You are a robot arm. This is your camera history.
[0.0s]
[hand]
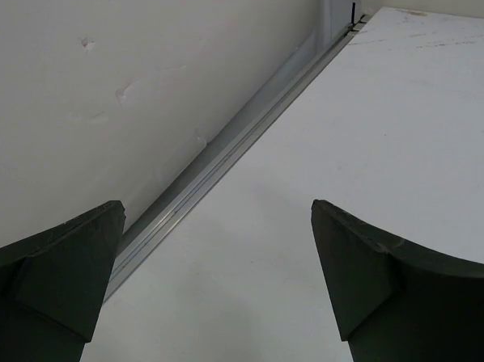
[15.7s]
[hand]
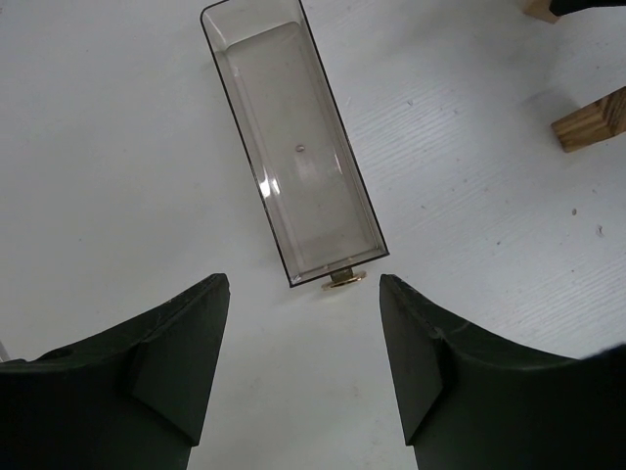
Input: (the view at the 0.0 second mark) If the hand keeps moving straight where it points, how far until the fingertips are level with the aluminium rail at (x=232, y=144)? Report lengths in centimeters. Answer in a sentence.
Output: That'd be 19.2 cm.
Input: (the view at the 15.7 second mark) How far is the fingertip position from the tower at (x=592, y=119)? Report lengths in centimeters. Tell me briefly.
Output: 27.4 cm, roughly.
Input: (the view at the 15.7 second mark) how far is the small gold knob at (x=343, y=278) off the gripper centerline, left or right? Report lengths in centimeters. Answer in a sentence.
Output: I'd say 2.9 cm to the right.
